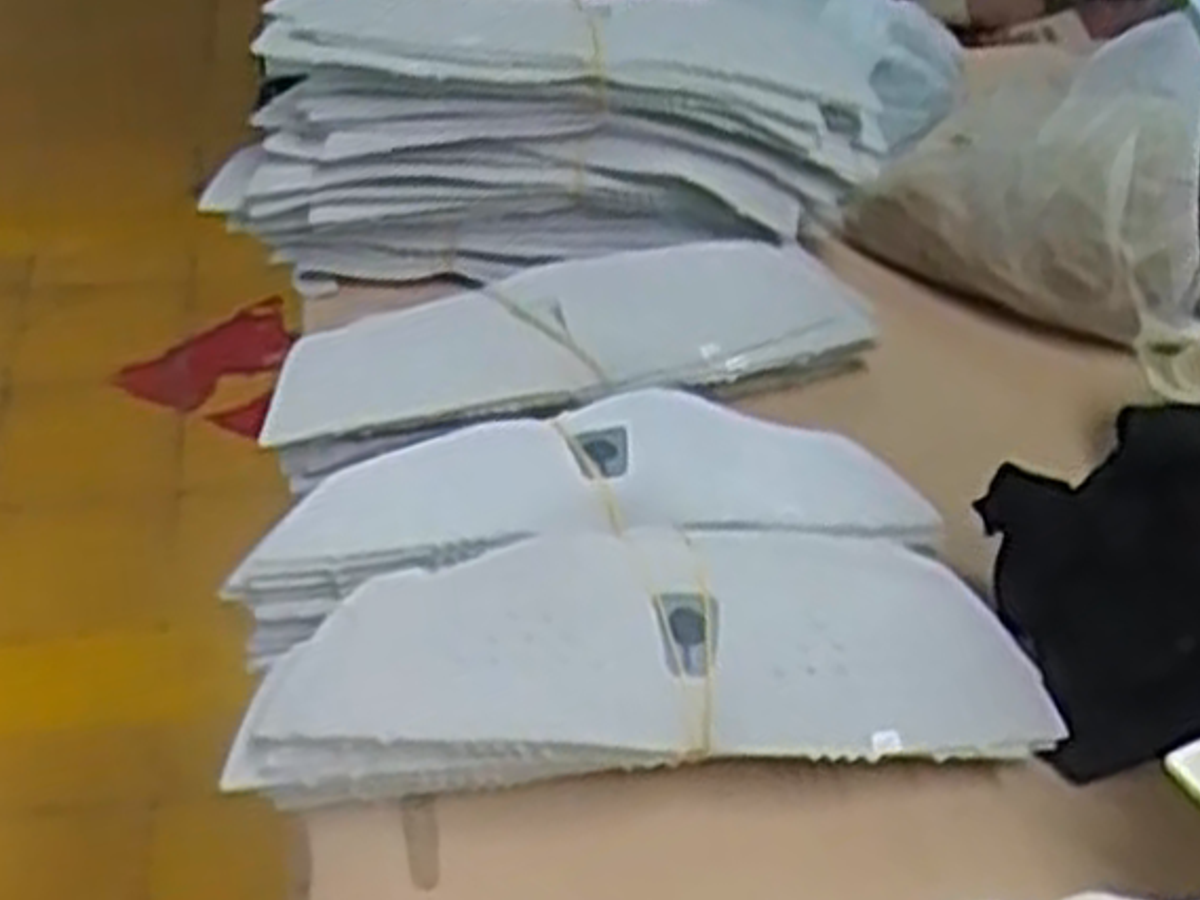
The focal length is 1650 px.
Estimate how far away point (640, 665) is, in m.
0.436
